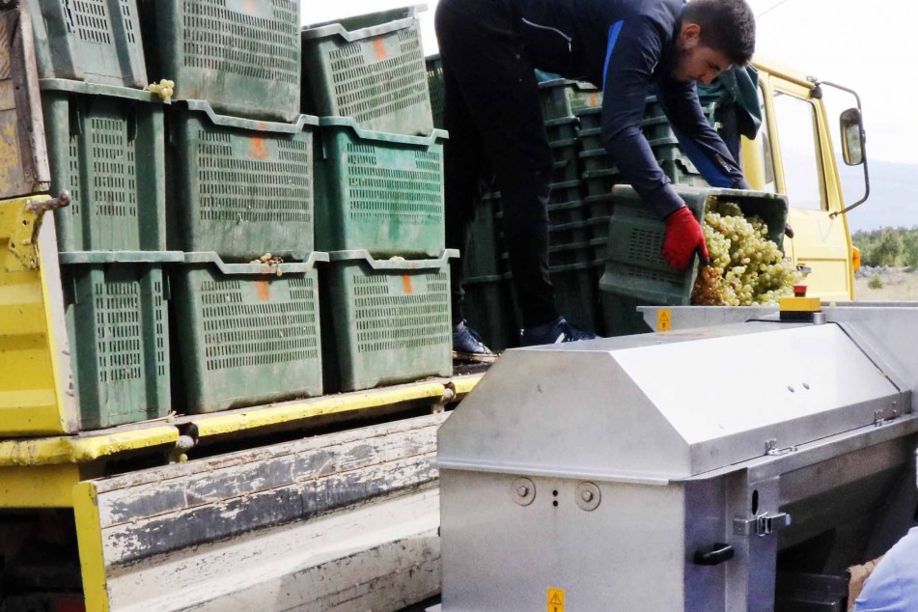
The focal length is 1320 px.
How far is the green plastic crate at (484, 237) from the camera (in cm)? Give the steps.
Edges: (482, 198), (491, 281)
Real size ≈ 37.9 cm
Apparent size = √((491 - 482)² + (281 - 198)²) = 83 px
Distance from the camera = focal length × real size / apparent size = 1320 × 37.9 / 83 = 602.7 cm
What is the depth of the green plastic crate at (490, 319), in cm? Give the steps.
Edges: (497, 276), (497, 352)
Real size ≈ 34.4 cm
Apparent size = 352 - 276 = 76 px
Distance from the camera = focal length × real size / apparent size = 1320 × 34.4 / 76 = 597.5 cm
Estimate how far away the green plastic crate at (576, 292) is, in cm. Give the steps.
Edges: (571, 250), (579, 329)
Real size ≈ 35.0 cm
Apparent size = √((579 - 571)² + (329 - 250)²) = 79 px
Distance from the camera = focal length × real size / apparent size = 1320 × 35.0 / 79 = 584.8 cm
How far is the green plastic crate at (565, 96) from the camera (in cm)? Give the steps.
Edges: (540, 97), (601, 97)
Real size ≈ 27.4 cm
Apparent size = 601 - 540 = 61 px
Distance from the camera = focal length × real size / apparent size = 1320 × 27.4 / 61 = 592.9 cm
